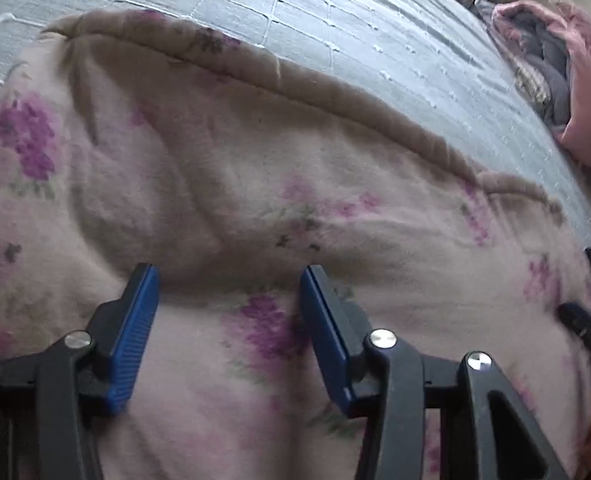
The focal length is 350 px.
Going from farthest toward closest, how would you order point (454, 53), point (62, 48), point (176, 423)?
1. point (454, 53)
2. point (62, 48)
3. point (176, 423)

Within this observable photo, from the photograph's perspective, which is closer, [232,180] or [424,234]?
[232,180]

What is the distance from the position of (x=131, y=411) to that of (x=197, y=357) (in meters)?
0.026

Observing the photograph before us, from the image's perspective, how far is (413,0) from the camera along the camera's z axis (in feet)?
2.207

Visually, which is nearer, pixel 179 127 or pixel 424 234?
pixel 179 127

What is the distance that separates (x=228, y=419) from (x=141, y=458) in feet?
0.090

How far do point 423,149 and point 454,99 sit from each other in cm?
35.8

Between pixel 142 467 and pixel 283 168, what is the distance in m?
0.114

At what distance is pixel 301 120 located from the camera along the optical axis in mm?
149

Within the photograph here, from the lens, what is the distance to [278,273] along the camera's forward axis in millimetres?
118

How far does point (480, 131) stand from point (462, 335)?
42.0 centimetres

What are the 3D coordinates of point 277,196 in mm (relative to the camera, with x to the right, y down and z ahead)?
(-7, -16, 126)

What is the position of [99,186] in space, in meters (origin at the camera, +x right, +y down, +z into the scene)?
(-0.065, -0.017, 0.101)

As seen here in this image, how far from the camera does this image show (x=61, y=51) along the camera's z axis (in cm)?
10.9

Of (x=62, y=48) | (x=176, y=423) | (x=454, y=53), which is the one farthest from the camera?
(x=454, y=53)

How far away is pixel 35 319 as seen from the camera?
74 millimetres

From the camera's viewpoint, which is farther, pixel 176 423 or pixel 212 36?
pixel 212 36

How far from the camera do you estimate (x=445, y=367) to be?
7.8 centimetres

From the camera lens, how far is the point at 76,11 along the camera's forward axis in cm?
18.9

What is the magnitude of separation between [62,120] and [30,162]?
2.5 centimetres

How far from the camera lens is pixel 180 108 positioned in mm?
124

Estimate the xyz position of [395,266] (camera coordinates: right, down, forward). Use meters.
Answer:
(0.041, 0.011, 0.139)

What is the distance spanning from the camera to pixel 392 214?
5.88 inches
